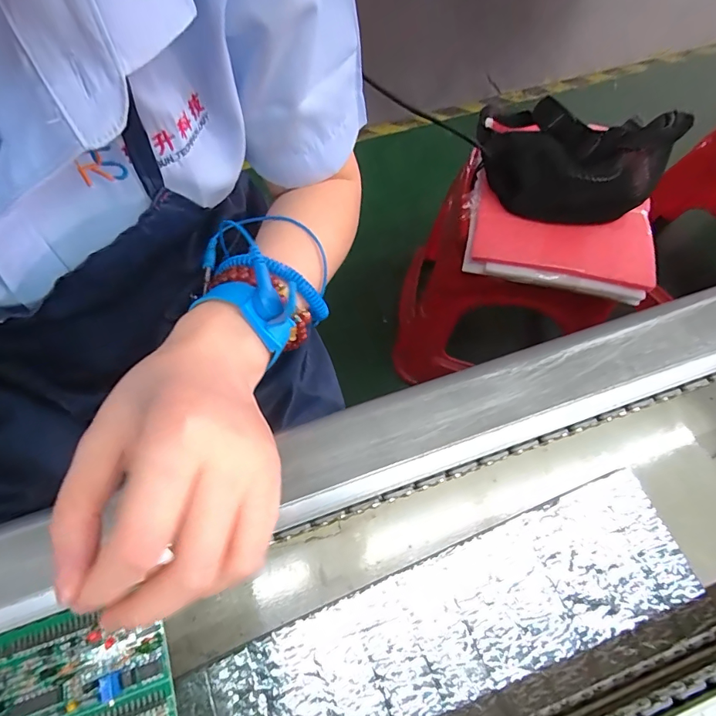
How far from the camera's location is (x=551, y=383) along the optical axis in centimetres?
24.3

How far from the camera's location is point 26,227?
0.714 feet

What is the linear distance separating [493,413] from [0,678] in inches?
10.30

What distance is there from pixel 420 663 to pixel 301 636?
0.078m

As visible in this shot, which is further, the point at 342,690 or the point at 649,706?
the point at 342,690

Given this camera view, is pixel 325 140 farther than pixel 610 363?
Yes

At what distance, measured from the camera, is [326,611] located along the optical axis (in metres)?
0.291

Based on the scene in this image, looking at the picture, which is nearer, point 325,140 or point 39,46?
point 39,46

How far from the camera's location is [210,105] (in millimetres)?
238

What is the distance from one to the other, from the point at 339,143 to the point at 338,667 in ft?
1.138

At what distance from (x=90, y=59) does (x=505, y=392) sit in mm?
230

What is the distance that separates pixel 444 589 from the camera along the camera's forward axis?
29.6 cm

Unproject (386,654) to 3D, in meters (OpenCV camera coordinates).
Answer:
(0.018, 0.192, 0.280)

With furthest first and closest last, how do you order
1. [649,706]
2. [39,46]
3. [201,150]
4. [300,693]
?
[300,693], [201,150], [649,706], [39,46]

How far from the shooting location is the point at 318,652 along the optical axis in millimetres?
281

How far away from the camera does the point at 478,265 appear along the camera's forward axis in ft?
2.069

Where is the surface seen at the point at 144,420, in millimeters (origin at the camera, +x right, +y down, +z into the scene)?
(-74, 22, 151)

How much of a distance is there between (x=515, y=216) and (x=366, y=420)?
19.91 inches

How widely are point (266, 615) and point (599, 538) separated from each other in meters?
0.241

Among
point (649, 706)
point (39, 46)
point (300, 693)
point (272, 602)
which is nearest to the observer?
point (39, 46)

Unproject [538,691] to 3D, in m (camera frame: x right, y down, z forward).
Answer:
(0.114, 0.211, 0.274)

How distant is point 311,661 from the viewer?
0.913 feet

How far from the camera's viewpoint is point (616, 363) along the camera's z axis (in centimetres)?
24.6
